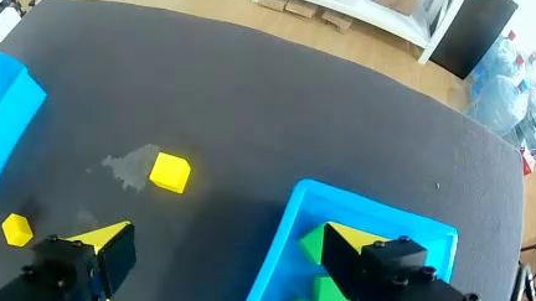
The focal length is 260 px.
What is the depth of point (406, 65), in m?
1.201
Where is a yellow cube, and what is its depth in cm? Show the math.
Position in the image: (170, 174)
Edges: (152, 166), (186, 178)
Size in the image = √((186 - 152)² + (178 - 166)²) = 36 px
Physical size ≈ 3.7 cm
Depth = focal length · physical size / size in the image = 260 · 3.7 / 36 = 26.7 cm
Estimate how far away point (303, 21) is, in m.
1.374
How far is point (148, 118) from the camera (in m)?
0.316
